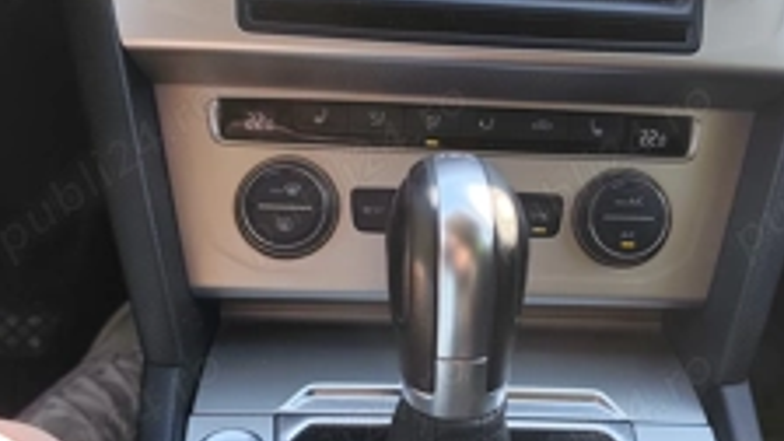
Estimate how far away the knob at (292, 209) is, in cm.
38.4
